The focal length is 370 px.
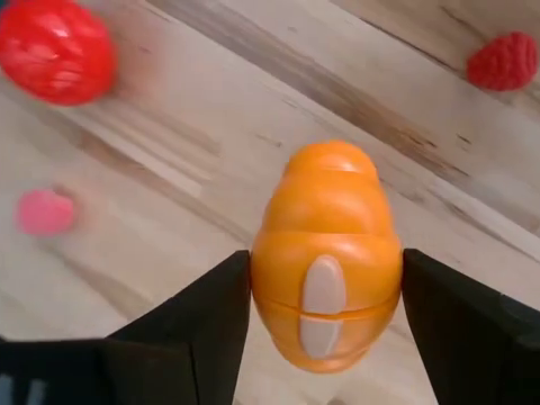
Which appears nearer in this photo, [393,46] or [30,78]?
[393,46]

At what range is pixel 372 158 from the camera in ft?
0.620

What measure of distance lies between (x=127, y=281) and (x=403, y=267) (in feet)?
0.741

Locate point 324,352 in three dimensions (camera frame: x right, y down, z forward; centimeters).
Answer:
(1.4, 3.9, 9.4)

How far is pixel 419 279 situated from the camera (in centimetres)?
8.8

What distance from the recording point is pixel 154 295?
267 millimetres

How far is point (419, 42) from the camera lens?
16.5 cm

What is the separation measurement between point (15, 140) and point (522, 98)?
30.6 cm

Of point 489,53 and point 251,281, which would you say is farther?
point 489,53

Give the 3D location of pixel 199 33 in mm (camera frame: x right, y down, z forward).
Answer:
(-37, -90, 196)

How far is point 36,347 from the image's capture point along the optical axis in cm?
3.7

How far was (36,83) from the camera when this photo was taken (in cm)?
19.2

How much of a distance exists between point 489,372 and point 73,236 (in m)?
0.277

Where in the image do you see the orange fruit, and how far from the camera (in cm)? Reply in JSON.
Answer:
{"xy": [325, 270], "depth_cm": 8.6}

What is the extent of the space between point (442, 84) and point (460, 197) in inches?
2.26

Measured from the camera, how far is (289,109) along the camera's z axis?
0.194 metres

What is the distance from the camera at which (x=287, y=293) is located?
0.298ft

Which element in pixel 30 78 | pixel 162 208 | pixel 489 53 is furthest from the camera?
pixel 162 208
